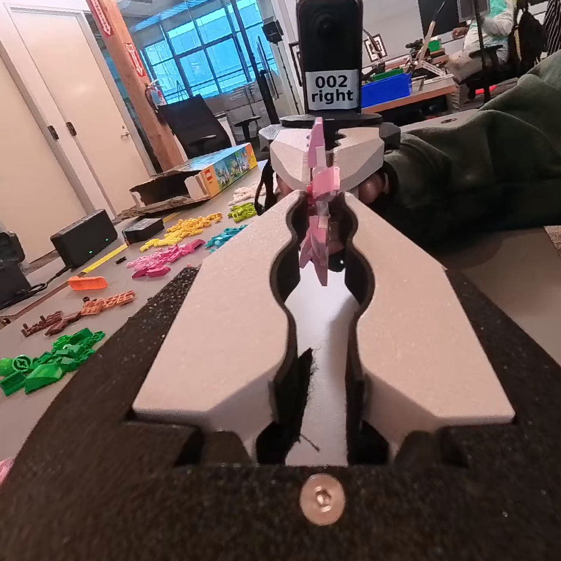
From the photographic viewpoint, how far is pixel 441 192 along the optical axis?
0.949 feet

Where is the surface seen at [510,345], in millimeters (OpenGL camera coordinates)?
(46, -12, -74)

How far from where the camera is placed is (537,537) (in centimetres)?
4.8

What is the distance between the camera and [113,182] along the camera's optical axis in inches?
194.90

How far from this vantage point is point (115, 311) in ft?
1.414

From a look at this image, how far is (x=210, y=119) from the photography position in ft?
9.422

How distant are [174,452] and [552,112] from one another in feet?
1.150

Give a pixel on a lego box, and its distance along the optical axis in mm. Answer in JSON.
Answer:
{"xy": [208, 173], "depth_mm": 789}

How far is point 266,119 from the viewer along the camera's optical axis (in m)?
4.765

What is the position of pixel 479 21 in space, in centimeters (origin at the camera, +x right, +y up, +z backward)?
(117.8, 153.9, -197.5)

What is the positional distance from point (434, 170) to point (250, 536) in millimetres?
290

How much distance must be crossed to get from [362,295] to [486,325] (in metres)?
0.030

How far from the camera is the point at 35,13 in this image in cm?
415.0

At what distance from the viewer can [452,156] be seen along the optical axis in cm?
28.6

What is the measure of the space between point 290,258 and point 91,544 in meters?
0.070
